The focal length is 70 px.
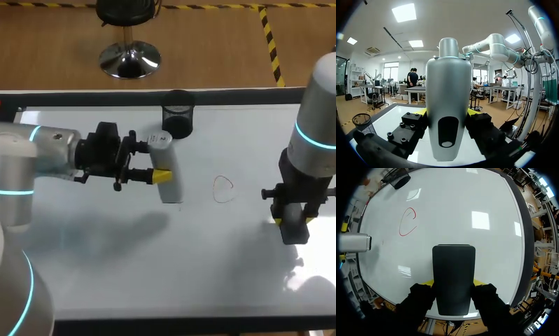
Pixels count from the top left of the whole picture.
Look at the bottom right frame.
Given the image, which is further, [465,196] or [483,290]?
[465,196]

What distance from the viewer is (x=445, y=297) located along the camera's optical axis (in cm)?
8.3

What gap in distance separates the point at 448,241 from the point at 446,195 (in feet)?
0.402

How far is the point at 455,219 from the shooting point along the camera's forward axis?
0.149 m

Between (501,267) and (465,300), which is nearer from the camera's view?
(465,300)

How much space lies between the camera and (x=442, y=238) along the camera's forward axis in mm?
152

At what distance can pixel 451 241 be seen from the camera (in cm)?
15.2

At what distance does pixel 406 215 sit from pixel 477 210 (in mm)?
179

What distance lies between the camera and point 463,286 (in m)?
0.082

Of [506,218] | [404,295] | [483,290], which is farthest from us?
[404,295]

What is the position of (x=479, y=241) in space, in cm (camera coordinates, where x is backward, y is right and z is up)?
(-15.0, 6.1, 2.2)

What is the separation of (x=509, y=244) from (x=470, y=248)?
0.147m

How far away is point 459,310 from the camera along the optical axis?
8.4cm

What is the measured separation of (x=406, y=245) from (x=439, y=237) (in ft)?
0.277

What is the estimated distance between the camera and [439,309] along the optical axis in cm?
8.6

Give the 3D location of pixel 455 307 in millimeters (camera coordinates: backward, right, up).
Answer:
(-83, 6, -78)

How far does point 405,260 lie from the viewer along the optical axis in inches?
6.20

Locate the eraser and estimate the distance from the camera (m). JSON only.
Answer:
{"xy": [454, 266], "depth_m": 0.079}
